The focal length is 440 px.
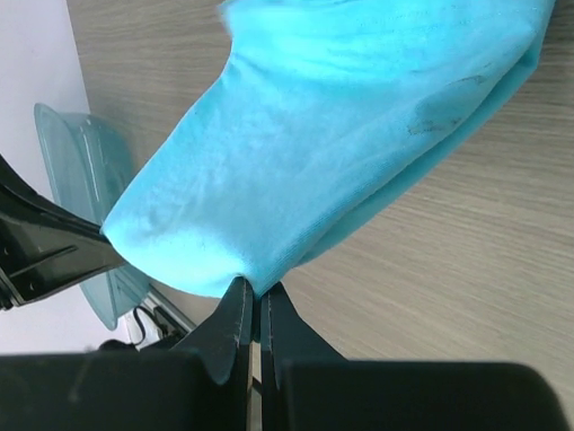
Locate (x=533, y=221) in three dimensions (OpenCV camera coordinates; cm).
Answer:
(12.3, 0.3, 22.4)

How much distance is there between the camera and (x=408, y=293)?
0.30 metres

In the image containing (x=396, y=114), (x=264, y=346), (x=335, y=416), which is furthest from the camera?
(x=396, y=114)

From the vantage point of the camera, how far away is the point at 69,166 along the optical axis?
73.5 centimetres

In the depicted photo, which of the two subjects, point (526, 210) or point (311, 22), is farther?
point (311, 22)

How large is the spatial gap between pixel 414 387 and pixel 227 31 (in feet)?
1.26

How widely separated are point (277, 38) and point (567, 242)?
202 millimetres

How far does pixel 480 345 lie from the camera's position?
10.53 inches

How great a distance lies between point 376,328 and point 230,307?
250mm

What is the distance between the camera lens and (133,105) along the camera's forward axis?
57.5 centimetres

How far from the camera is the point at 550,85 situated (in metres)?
0.20

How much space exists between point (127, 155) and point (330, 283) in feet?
1.38

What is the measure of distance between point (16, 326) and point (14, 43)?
49.4 centimetres

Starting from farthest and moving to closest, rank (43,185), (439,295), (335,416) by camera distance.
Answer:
(43,185), (439,295), (335,416)

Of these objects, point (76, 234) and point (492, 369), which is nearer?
point (492, 369)

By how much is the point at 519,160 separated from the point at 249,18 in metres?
0.19

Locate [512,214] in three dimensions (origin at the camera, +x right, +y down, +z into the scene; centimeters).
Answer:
(11.6, 0.0, 23.2)

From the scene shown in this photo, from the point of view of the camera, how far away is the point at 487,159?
0.23 meters

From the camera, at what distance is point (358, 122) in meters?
0.23

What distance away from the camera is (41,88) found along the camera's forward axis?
2.342 feet

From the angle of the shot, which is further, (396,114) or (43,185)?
(43,185)

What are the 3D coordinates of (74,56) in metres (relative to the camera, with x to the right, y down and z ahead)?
(-0.358, -0.267, 0.734)

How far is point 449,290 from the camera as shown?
27.4 centimetres
